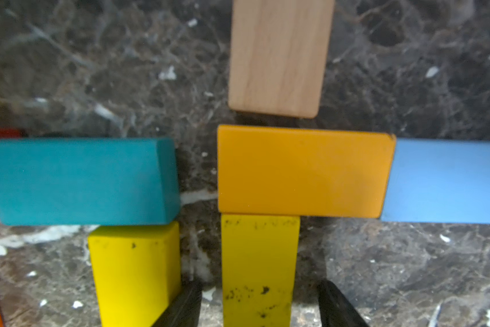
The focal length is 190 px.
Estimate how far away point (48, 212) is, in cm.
6.9
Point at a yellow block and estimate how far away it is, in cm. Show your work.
Location: (260, 253)
Edge pixels: (222, 279), (294, 279)
Size in the image = 294 - 222 = 72 px
Real size: about 2.9 cm
Distance from the camera = focal length * real size / size in the image = 190 * 2.9 / 72 = 7.7 cm
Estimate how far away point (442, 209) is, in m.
0.073
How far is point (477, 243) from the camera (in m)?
0.093
